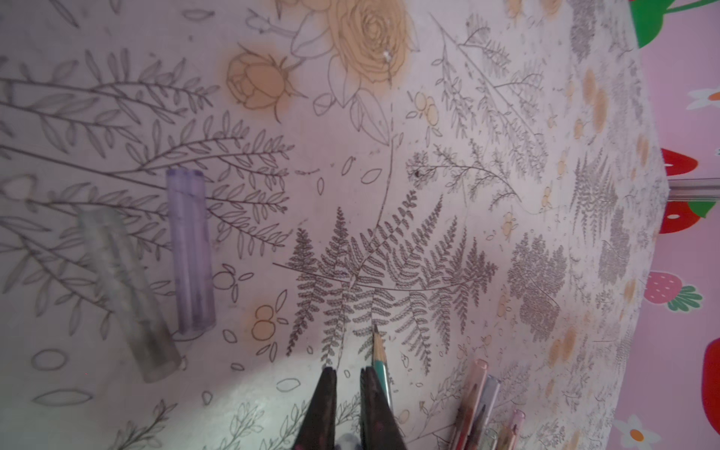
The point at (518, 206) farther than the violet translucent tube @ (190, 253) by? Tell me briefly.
Estimated 4.1 inches.
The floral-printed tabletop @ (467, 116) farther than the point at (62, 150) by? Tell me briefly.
Estimated 3.1 inches.
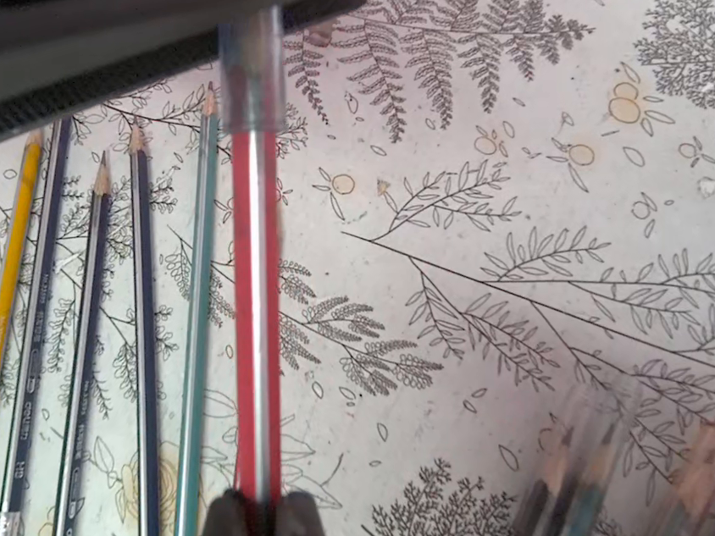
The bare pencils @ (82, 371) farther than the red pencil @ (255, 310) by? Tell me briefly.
Estimated 4.3 inches.
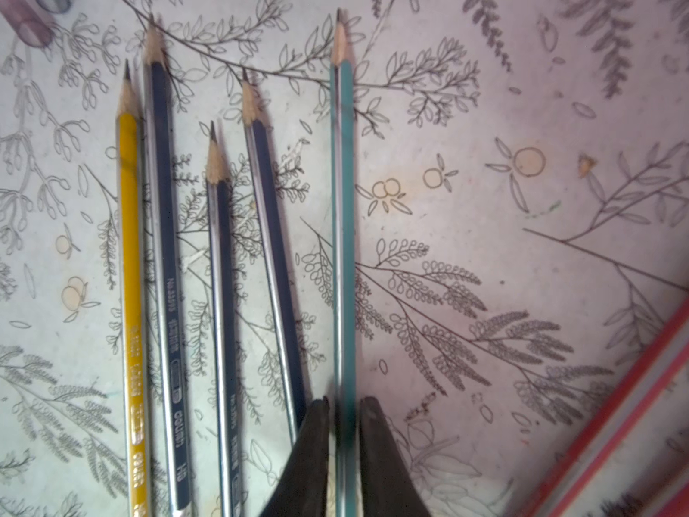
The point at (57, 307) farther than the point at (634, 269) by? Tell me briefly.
Estimated 1.4 inches.
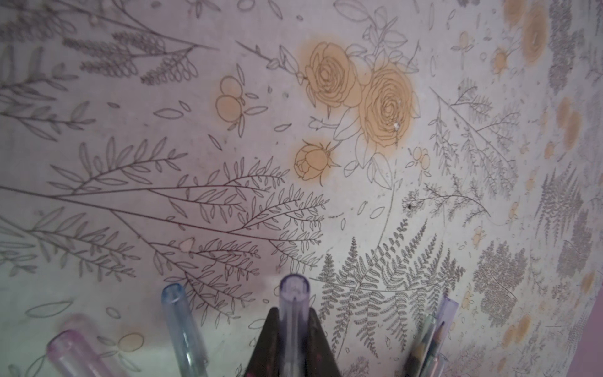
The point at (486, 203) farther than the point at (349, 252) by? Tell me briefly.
Estimated 2.2 inches.
